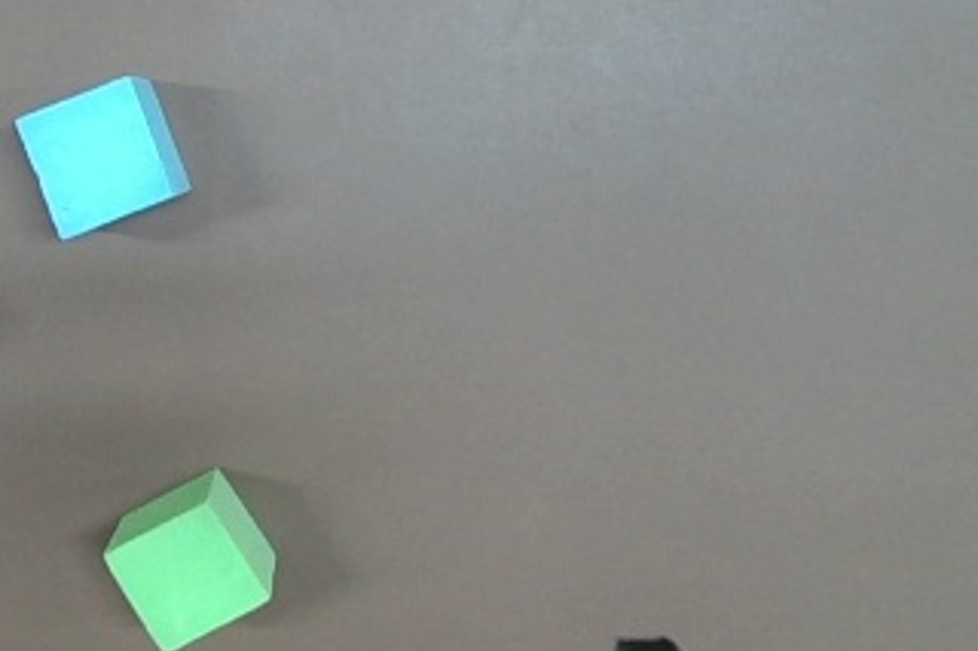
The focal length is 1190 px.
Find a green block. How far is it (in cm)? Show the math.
Position in the image: (191, 557)
Opposite edges: (125, 598), (256, 525)
Size in the image = sqrt((256 - 125)^2 + (598 - 525)^2) = 150 px
Physical size: about 7.3 cm
Distance = focal length * physical size / size in the image = 1190 * 7.3 / 150 = 57.9 cm
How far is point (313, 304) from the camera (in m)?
0.621
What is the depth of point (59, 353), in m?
0.624
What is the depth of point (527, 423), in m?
0.627
